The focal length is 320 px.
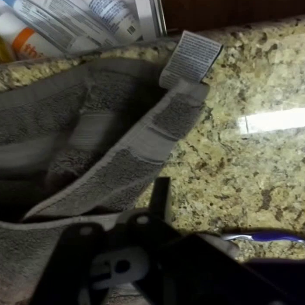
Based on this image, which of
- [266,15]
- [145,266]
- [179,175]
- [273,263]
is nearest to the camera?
[273,263]

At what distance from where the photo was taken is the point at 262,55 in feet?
1.00

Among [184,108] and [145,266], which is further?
[184,108]

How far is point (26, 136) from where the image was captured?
38.7cm

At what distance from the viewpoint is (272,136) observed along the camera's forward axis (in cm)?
33.7

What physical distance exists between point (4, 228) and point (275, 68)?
0.31 meters

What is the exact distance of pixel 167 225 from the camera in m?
0.11

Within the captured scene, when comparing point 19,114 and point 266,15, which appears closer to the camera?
point 19,114

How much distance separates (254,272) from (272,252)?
0.36m

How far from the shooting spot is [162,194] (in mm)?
137

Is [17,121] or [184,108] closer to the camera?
[184,108]

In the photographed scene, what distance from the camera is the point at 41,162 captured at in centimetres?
39.6

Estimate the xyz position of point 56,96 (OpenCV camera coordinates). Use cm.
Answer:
(-10.2, -6.0, 36.3)

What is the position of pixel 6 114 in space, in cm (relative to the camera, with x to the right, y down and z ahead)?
(-16.0, -4.2, 38.2)

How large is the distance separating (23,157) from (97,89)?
0.13 metres

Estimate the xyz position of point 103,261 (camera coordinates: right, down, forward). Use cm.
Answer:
(-1.6, 3.7, 11.2)

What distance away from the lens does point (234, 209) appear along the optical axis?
1.264 feet

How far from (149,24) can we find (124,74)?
0.09 meters

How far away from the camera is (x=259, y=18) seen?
1.02m

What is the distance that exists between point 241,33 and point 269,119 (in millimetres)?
94

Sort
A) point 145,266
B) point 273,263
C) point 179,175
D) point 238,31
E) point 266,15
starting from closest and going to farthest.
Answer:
point 273,263, point 145,266, point 238,31, point 179,175, point 266,15

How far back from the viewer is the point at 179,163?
37.0 cm

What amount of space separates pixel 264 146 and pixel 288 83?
0.07 metres
